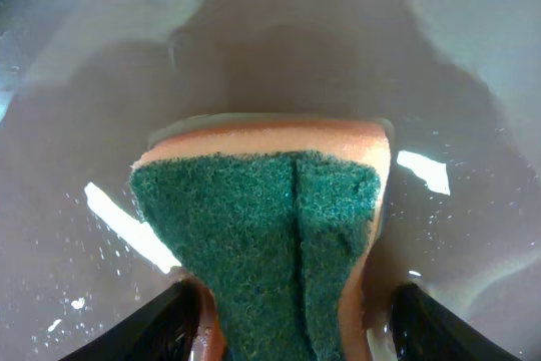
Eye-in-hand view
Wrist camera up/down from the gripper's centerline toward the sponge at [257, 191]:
up
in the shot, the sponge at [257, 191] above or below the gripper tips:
above
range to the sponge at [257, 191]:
6.6 centimeters
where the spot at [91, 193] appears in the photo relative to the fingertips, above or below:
above
